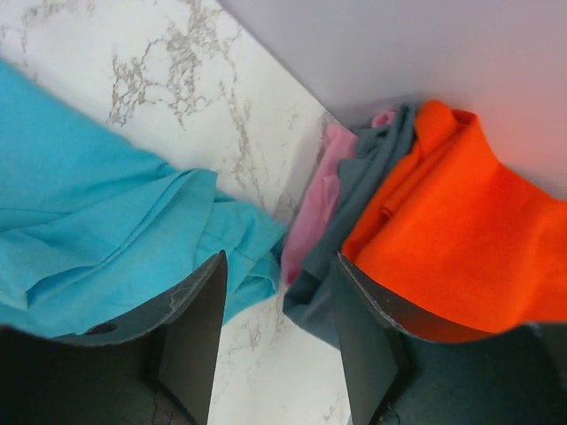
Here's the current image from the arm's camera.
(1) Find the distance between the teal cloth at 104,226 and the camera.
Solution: Roughly 22.0 cm from the viewpoint.
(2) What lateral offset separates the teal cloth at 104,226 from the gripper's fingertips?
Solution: Estimate: 11.1 cm to the left.
